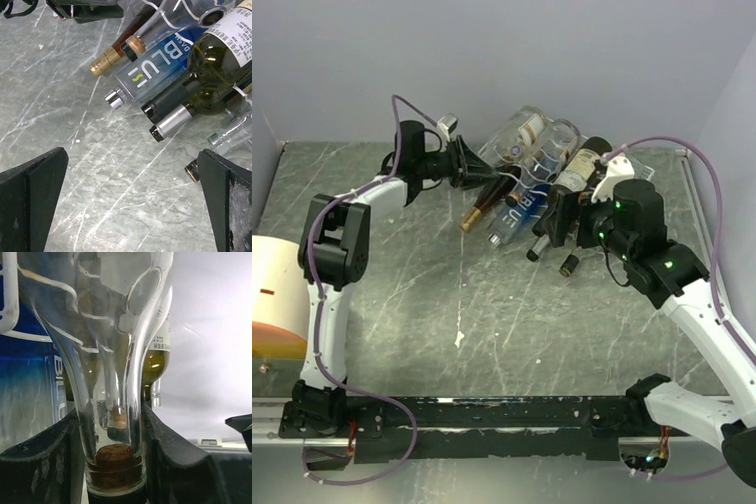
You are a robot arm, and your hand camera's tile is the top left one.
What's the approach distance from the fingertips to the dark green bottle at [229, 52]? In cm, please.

Approximately 13.9 cm

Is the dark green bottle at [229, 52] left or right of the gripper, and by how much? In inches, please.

Right: 4.0 in

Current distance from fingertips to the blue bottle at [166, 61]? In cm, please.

Approximately 25.9 cm

